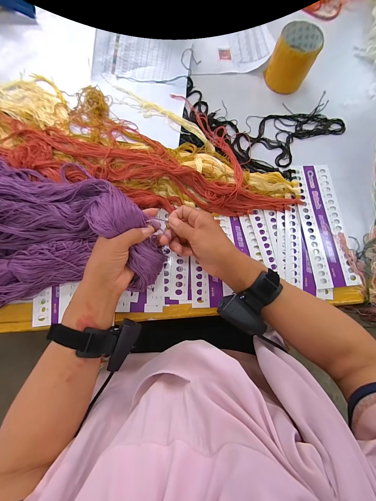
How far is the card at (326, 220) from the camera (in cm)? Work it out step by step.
Endpoints: (310, 165), (340, 287)
Actual size ≈ 23.5 cm
Size in the image = sqrt((340 - 310)^2 + (287 - 165)^2) = 126 px
Focal length ≈ 210 px
Distance from the camera = focal length * actual size / size in the image = 210 * 23.5 / 126 = 39.2 cm
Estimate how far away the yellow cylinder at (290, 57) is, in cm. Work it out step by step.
Endpoints: (309, 21), (278, 93)
Actual size ≈ 16.2 cm
Size in the image = sqrt((309 - 278)^2 + (93 - 21)^2) = 78 px
Distance from the camera = focal length * actual size / size in the image = 210 * 16.2 / 78 = 43.6 cm
